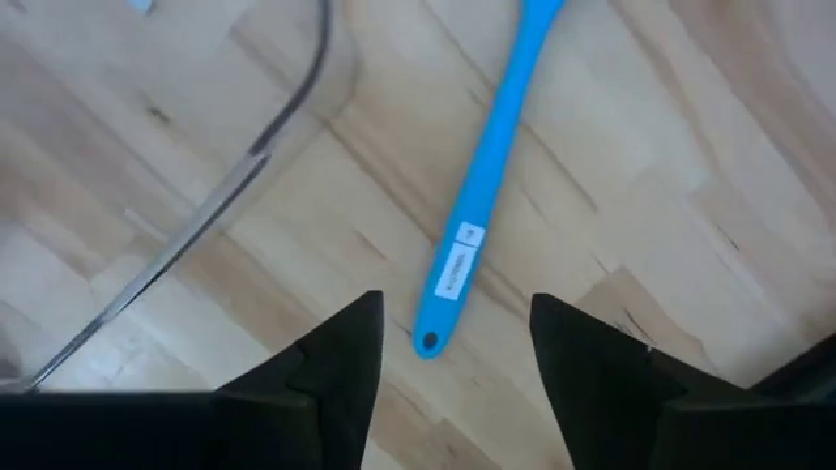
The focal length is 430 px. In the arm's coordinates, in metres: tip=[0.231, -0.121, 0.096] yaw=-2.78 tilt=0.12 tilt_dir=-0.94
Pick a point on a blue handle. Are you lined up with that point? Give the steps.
Blue handle: at (457, 252)
Going straight down, the gripper lands at: (447, 224)
Error right in the picture ~ 0.005 m
Error up in the picture ~ -0.013 m
Picture right, in the arm's axes = (cos(yaw), sin(yaw)) = (cos(-2.78), sin(-2.78)) = (-0.935, -0.354)
Picture up, in the arm's axes = (-sin(yaw), cos(yaw)) = (0.354, -0.935)
Move = error right * picture right + error up * picture up = 0.005 * (-0.935, -0.354) + (-0.013) * (0.354, -0.935) = (-0.009, 0.010) m
Goal = tip + move = (0.231, -0.121) + (-0.009, 0.010) = (0.222, -0.111) m
Length of the move = sqrt((-0.009)**2 + 0.010**2) = 0.013 m
Lined up (within 0.02 m)? 0.013 < 0.02, so yes
